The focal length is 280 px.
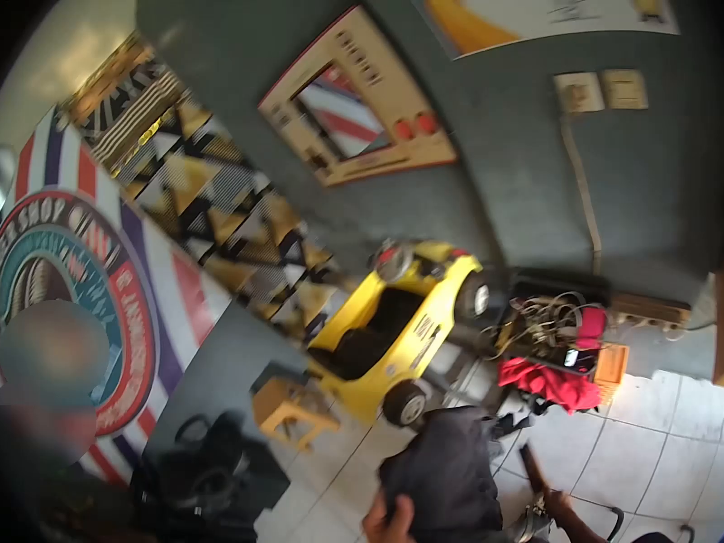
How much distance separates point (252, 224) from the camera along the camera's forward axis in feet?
5.41

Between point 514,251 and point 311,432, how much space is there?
163.0 cm

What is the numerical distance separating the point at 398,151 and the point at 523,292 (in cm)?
64.5

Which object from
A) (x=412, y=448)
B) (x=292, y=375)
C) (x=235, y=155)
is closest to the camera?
(x=412, y=448)

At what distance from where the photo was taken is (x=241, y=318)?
5.089 feet

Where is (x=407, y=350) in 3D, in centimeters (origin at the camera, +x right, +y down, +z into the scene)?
(13.2, 23.1, 78.6)

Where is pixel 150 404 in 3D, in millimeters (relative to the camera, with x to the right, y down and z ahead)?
(-1377, 828, 1241)

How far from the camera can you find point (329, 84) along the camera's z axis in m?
1.82

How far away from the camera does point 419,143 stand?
705mm

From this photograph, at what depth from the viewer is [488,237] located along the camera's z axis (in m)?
0.84

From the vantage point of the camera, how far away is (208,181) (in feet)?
4.70

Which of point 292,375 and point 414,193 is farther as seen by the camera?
point 292,375

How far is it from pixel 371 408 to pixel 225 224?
1416mm

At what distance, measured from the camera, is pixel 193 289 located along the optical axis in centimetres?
145.9

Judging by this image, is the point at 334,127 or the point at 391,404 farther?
the point at 334,127

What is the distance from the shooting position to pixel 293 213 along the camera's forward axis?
1787mm

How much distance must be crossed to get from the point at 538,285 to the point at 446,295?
34.3cm

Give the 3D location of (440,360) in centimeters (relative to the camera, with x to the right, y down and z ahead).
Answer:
(42.9, 49.3, 144.3)

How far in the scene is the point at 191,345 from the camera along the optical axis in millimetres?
1430

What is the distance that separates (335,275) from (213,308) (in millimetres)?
944

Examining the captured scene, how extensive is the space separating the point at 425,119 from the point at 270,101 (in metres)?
0.68

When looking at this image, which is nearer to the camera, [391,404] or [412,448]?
[412,448]

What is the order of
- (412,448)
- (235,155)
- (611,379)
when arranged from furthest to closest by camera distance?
(235,155)
(611,379)
(412,448)
